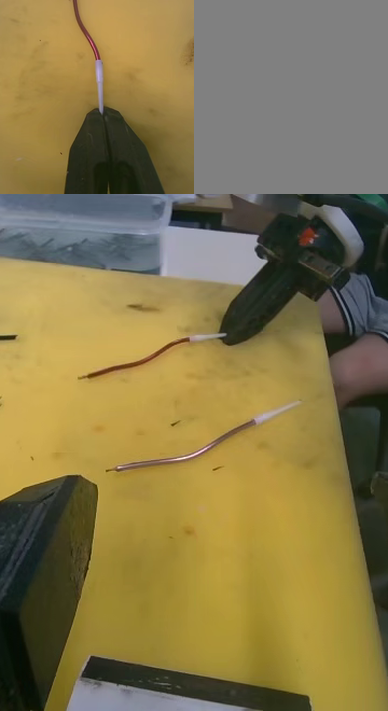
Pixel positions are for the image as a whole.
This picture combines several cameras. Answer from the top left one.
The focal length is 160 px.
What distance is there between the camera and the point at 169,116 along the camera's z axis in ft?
0.32

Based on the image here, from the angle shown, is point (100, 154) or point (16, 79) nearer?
point (100, 154)

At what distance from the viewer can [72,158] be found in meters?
0.06

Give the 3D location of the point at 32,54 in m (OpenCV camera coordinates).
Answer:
(-0.048, -0.032, 0.114)

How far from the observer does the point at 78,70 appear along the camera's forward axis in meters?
0.11

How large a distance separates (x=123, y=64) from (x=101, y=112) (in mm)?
37

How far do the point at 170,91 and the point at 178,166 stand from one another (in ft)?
0.14

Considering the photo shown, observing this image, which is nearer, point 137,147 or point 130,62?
point 137,147

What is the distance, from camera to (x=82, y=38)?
11.2cm

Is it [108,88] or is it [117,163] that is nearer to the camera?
[117,163]

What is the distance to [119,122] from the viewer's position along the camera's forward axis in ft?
0.26

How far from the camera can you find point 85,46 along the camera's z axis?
0.11m

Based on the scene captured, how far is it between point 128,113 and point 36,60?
7.5 cm

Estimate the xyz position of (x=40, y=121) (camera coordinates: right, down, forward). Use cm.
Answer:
(-3.8, 1.7, 10.4)

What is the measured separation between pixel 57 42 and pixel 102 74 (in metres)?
0.04

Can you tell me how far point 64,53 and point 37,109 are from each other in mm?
44

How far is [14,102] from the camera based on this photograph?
10.7cm

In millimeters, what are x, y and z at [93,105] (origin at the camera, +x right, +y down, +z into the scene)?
(-2, 5, 101)

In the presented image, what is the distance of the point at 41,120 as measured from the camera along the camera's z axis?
0.343ft

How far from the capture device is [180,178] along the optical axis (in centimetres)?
8.5

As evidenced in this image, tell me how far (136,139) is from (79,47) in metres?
0.07
